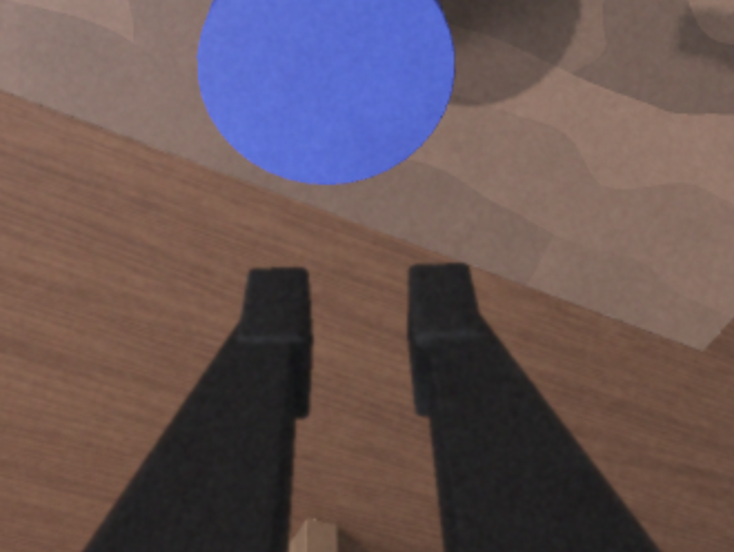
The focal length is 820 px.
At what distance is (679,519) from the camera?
1684mm

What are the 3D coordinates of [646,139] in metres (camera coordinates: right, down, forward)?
(0.094, -0.046, 0.275)

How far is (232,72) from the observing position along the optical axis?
0.184 m

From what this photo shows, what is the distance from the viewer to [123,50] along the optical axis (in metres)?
0.247

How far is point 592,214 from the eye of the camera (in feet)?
0.959

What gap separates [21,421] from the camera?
144.1 centimetres

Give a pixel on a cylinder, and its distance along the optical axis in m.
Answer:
(325, 38), 0.180 m

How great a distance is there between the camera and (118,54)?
0.247 m

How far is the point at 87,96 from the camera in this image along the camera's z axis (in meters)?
0.256

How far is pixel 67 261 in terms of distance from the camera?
1238 millimetres
